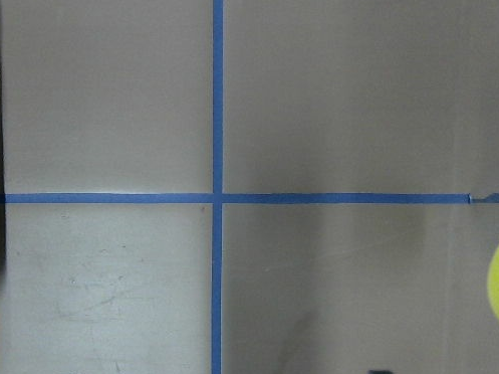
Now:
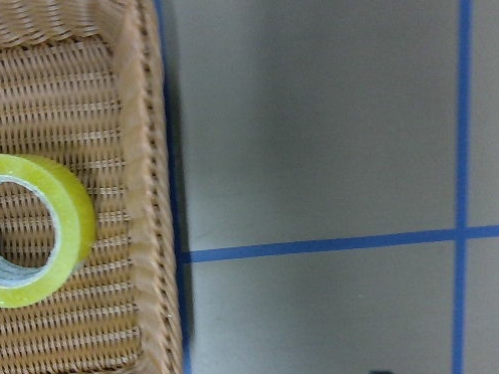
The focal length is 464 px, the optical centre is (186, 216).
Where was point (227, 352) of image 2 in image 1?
[32, 285]
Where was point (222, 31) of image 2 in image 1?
[36, 19]
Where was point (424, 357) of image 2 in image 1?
[197, 302]
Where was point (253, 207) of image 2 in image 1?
[57, 162]
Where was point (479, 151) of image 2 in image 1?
[240, 128]
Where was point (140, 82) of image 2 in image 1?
out of view
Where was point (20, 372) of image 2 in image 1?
out of view
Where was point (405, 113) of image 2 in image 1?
[179, 93]
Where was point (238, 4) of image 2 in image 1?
out of view
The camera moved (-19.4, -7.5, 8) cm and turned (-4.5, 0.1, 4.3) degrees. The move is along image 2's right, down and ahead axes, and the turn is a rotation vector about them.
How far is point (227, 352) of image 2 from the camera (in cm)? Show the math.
Same point in image 1: (32, 285)
Lens distortion: small
With the camera's turn undone = (32, 285) rotated by (4.5, -0.1, -4.3) degrees = (37, 259)
Disparity in x = 37 - 227 = -190 px
Pixels from centre = 37 - 186 = -149 px
Depth = (focal length × move right - pixels from centre × move ahead) / disparity = (464 × (-19.4) - (-149) × 8) / (-190) = (-9001.6 - (-1192)) / (-190) = -7809.6 / (-190) = 41.1 cm
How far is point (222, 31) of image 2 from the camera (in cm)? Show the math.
Same point in image 1: (36, 19)
Lens distortion: small
With the camera's turn undone = (36, 19) rotated by (4.5, -0.1, -4.3) degrees = (13, -13)
Disparity in x = 13 - 222 = -209 px
Pixels from centre = 13 - 186 = -173 px
Depth = (focal length × move right - pixels from centre × move ahead) / disparity = (464 × (-19.4) - (-173) × 8) / (-209) = (-9001.6 - (-1384)) / (-209) = -7617.6 / (-209) = 36.4 cm
